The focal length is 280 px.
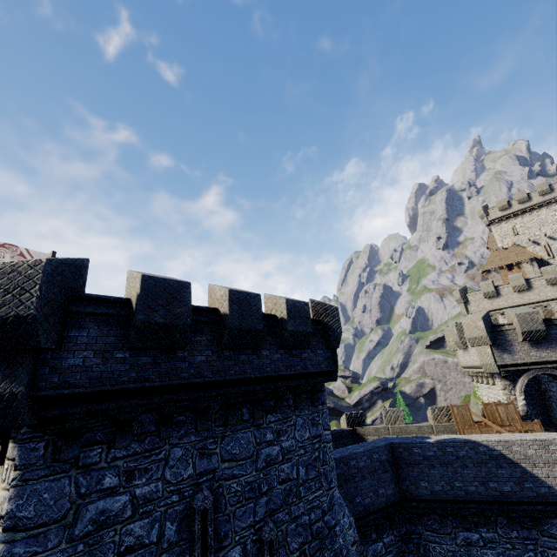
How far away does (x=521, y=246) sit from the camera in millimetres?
43500

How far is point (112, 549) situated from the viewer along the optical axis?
5.84 metres

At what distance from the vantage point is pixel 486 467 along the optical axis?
13.7m

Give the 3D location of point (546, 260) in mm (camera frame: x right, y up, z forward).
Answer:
(39579, 2639, 41188)

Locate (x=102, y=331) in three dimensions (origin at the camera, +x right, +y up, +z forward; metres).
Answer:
(-4.09, -1.22, 6.46)

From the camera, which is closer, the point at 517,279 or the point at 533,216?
the point at 517,279

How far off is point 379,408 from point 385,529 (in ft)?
203

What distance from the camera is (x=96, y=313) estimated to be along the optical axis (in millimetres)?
6410

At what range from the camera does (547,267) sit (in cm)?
3153

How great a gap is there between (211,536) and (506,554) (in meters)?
15.0

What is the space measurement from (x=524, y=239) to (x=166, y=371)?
55.5 m

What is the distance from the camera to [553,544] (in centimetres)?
1263

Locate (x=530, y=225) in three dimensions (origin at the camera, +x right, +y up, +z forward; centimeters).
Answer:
(3904, 816, 4316)

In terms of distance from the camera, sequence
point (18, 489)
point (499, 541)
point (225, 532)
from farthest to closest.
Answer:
point (499, 541) > point (225, 532) > point (18, 489)

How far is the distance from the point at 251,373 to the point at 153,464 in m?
3.38

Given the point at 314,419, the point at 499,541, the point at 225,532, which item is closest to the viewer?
the point at 225,532

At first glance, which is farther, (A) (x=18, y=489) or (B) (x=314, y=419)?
(B) (x=314, y=419)

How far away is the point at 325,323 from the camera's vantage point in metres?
12.2

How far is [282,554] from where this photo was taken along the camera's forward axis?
835cm

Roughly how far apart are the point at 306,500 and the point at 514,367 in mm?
16677

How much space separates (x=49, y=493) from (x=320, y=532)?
27.8 ft

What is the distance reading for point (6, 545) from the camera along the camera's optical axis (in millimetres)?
4965

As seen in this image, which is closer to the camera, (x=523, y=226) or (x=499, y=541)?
(x=499, y=541)
